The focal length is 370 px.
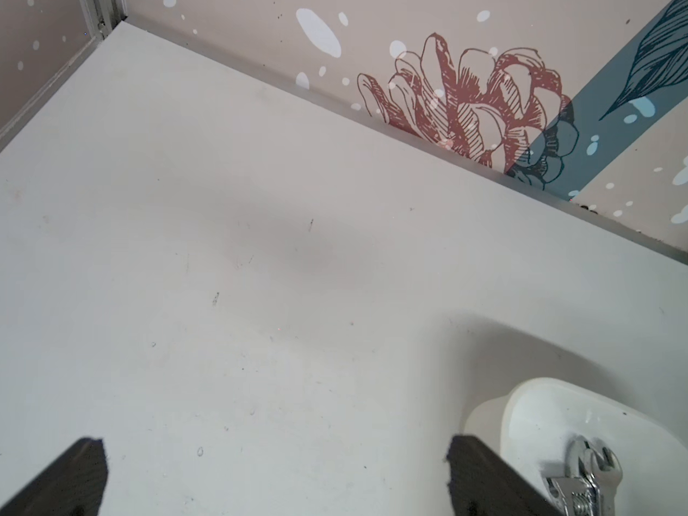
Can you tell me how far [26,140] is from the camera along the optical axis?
12.00 inches

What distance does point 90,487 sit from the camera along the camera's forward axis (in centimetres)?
8.0

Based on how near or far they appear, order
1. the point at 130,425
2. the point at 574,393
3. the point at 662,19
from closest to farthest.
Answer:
the point at 130,425 < the point at 574,393 < the point at 662,19

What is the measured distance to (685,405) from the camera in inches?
16.79

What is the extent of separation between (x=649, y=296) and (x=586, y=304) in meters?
0.087

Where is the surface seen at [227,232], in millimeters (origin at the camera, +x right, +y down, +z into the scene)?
(-114, -23, 338)

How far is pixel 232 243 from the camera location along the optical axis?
1.102 feet

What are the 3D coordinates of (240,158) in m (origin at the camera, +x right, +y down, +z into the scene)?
(-0.113, -0.100, 0.376)

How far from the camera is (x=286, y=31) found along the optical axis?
42.7 centimetres

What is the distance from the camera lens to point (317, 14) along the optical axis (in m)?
0.408

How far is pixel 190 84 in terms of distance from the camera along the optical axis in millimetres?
394

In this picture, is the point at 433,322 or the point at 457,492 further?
the point at 433,322

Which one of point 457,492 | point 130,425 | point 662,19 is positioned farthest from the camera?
point 662,19

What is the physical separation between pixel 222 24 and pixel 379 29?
194 mm

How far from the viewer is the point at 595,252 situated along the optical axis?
476 mm

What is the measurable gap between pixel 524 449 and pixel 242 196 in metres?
0.325

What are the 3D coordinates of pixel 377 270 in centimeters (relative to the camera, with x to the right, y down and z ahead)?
(3.0, 1.1, 37.5)

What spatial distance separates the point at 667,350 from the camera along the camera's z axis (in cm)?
44.9

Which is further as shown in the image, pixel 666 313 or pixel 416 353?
pixel 666 313

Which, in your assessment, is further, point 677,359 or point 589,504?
point 677,359

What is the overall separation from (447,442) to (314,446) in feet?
0.375

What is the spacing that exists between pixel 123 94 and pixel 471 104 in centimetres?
40.2

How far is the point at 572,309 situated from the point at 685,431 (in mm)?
133
